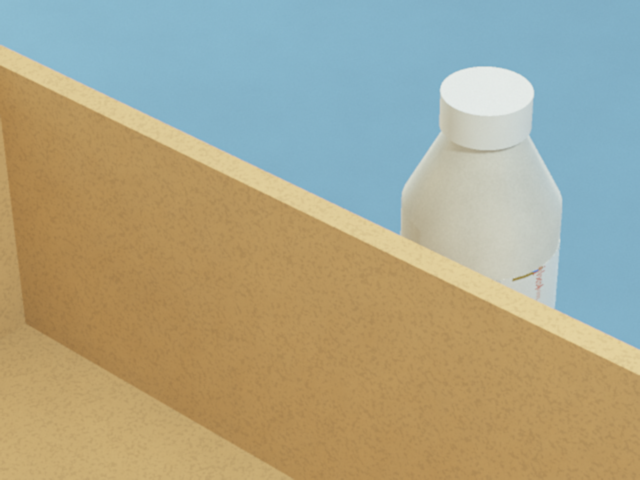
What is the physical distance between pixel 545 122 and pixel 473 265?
249mm

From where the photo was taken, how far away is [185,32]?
0.956 m

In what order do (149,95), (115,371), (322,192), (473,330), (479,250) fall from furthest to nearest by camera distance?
(149,95) → (322,192) → (115,371) → (479,250) → (473,330)

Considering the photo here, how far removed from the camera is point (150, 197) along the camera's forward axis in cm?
67.7

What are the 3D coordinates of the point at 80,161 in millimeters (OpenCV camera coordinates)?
(-83, -27, 695)

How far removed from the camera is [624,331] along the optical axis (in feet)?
2.520

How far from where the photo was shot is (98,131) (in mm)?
679

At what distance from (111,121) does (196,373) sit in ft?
0.321

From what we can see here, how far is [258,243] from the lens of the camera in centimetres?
64.9

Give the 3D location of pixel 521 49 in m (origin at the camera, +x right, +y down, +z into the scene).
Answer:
(0.095, -0.090, 0.941)

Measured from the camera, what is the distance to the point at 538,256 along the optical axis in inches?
25.94

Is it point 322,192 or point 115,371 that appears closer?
point 115,371

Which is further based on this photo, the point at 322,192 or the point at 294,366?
the point at 322,192

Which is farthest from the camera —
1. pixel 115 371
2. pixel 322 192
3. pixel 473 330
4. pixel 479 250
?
pixel 322 192

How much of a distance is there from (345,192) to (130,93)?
126 mm

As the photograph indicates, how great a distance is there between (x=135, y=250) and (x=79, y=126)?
4.8 centimetres

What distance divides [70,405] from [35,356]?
0.107ft

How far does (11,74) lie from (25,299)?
0.338 feet

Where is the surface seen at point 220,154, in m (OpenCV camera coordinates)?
(-0.033, -0.028, 0.653)

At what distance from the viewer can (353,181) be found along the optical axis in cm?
85.3

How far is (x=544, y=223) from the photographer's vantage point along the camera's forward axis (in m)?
0.655

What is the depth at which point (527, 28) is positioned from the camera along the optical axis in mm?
957

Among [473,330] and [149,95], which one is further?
[149,95]
